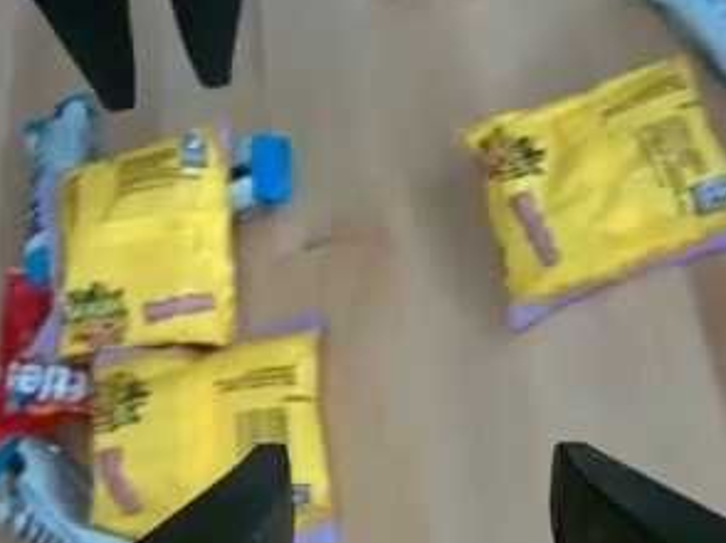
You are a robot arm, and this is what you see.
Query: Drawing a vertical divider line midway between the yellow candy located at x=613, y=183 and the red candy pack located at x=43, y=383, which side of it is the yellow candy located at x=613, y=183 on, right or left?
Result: right
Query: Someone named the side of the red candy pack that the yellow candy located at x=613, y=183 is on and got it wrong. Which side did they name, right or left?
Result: left
